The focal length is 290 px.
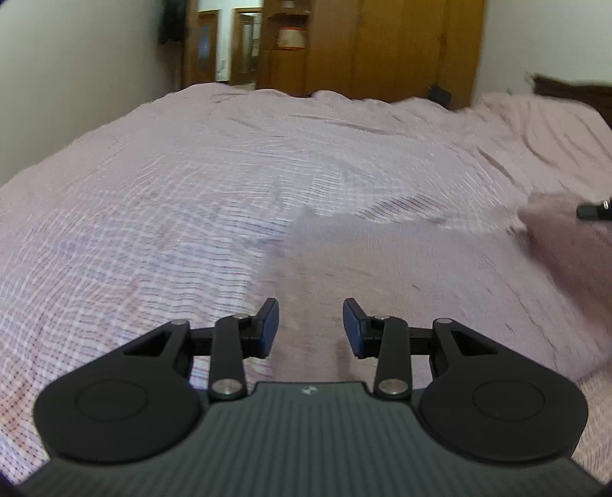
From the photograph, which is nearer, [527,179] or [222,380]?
[222,380]

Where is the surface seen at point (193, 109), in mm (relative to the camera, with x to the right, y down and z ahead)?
(-362, -417, 769)

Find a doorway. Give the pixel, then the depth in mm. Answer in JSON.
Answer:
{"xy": [214, 41], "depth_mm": 5243}

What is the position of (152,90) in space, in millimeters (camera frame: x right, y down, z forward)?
(-1560, -1520, 2230)

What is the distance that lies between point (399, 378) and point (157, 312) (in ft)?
0.607

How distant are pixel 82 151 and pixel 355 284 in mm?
630

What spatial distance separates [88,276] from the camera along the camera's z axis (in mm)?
202

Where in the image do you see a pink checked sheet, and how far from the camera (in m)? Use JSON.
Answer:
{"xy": [172, 213], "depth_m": 0.293}

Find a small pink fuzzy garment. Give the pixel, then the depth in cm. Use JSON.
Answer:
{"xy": [402, 260], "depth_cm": 27.5}

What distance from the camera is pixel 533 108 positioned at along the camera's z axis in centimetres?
90.7

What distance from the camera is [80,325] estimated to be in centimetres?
16.1

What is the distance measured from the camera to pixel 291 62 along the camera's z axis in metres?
2.298

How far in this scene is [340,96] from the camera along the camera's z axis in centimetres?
115.4

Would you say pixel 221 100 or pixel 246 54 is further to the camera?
pixel 246 54

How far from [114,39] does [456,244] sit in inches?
101.19

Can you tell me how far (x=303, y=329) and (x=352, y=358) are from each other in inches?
1.61

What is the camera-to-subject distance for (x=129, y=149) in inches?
18.31

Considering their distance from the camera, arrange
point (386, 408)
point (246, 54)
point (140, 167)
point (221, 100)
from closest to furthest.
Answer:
point (386, 408), point (140, 167), point (221, 100), point (246, 54)

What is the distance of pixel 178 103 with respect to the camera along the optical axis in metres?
0.822

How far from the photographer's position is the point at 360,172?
45.1cm
